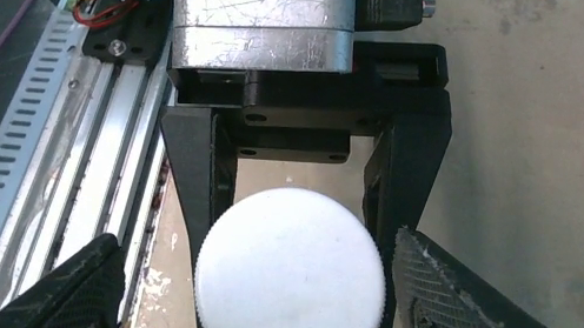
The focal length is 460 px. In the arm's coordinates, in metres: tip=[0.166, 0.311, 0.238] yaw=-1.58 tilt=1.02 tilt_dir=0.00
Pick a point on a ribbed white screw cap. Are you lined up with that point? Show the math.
Ribbed white screw cap: pixel (290, 279)
Spot straight below the gripper: (259, 256)
Error right in the image ≈ 0.006 m
Error up in the image ≈ -0.005 m
Image right, in the arm's axes = (cos(yaw), sin(yaw)) = (cos(-1.58), sin(-1.58)) = (-0.009, -1.000)
Image up, in the arm's axes = (-sin(yaw), cos(yaw)) = (1.000, -0.009)
Move = error right × image right + error up × image up = 0.006 × (-0.009, -1.000) + (-0.005) × (1.000, -0.009) = (-0.005, -0.006) m
New position = tip + move = (0.166, 0.311) + (-0.005, -0.006) = (0.161, 0.305) m
Length of the move = √((-0.005)² + (-0.006)²) = 0.008 m
Lined up (within 0.02 m)? 0.008 < 0.02, so yes
